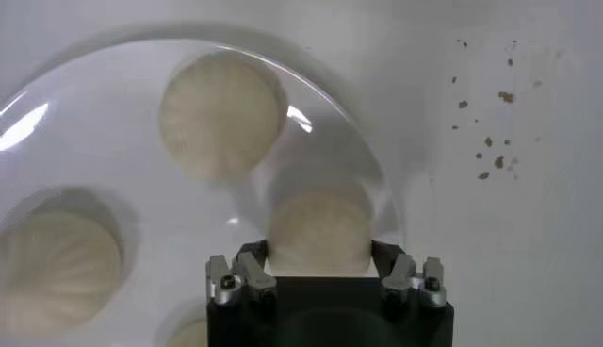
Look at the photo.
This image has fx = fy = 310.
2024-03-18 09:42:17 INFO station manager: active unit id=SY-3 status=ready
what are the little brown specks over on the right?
they look like crumbs or small bits of debris.

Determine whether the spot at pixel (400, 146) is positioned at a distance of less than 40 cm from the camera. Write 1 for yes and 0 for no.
1

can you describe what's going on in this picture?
a black and silver gripper is at the bottom of the view, with a pale bun between its fingers. more pale buns sit on a shiny white plate, and some small brown crumbs are scattered on the white surface to the right.

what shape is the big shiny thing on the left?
round, with a curved rim

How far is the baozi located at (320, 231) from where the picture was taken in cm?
around 22.5 cm

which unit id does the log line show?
the log line shows unit id SY-3.

